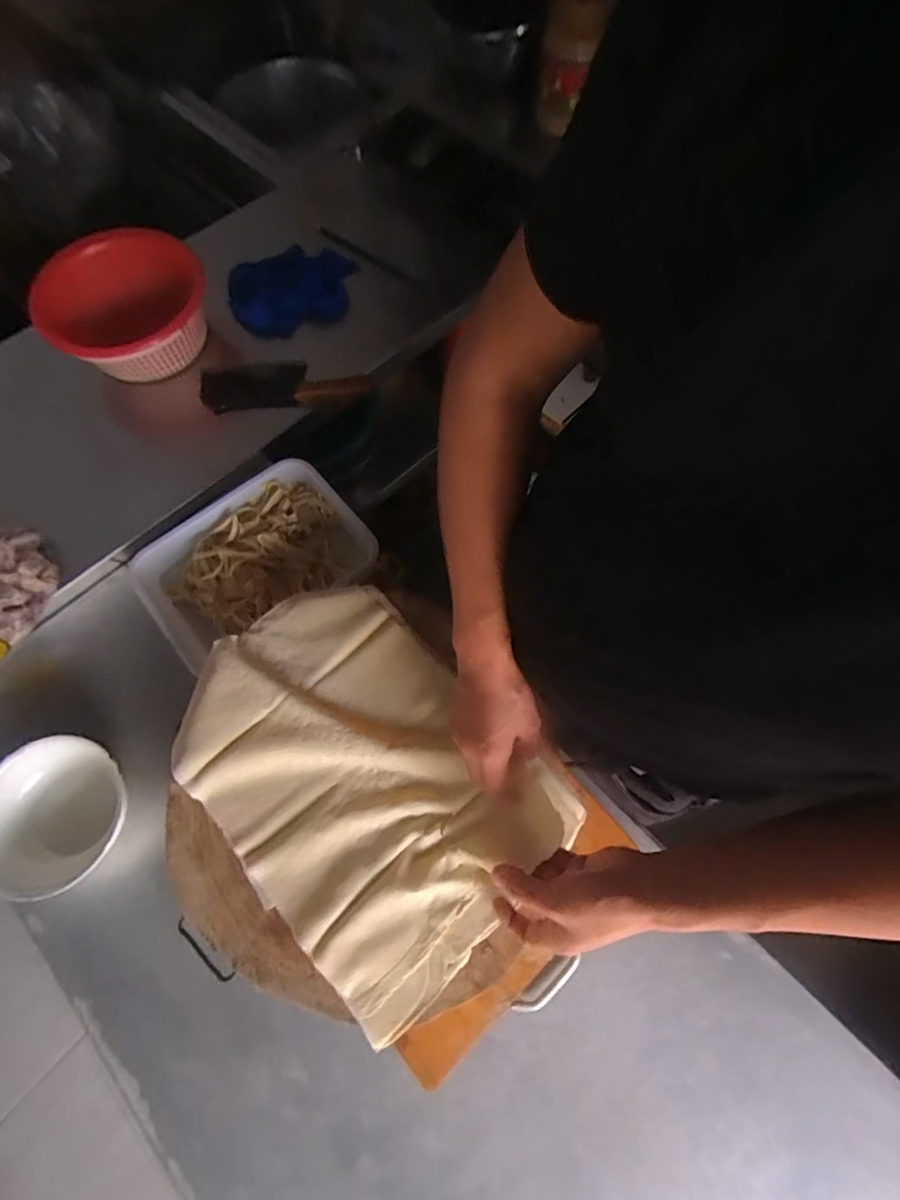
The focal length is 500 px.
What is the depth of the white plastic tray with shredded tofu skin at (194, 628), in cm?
70.7
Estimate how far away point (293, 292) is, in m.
0.838
